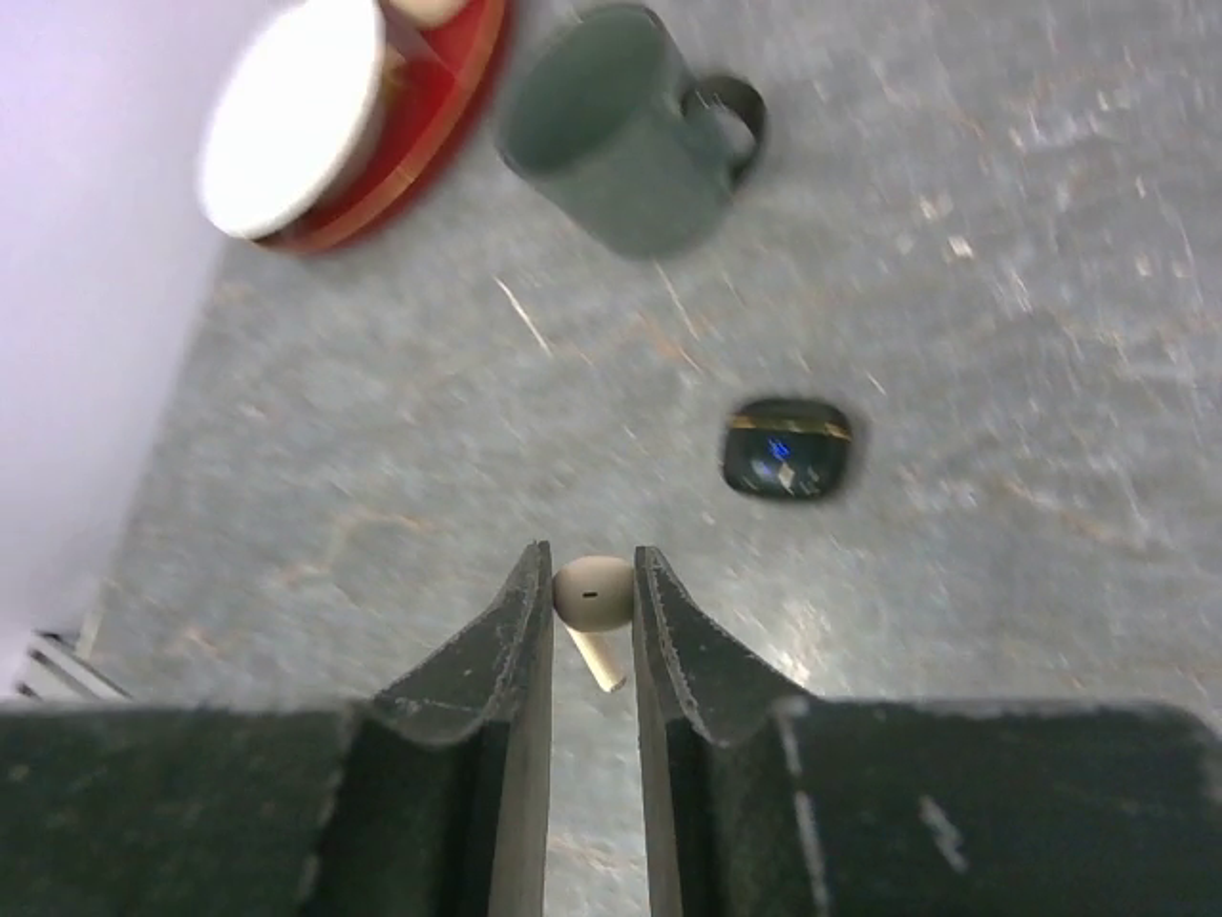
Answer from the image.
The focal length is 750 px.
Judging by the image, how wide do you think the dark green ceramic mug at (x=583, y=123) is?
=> Around 8.1 cm across.
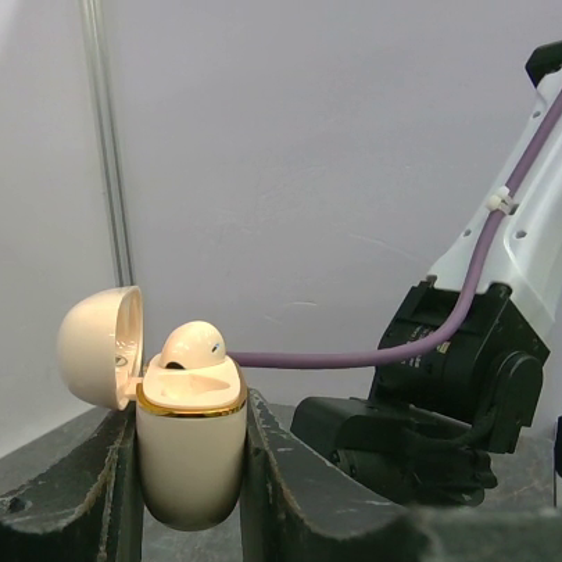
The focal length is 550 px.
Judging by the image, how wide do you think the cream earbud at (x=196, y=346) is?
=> Around 1.4 cm across.
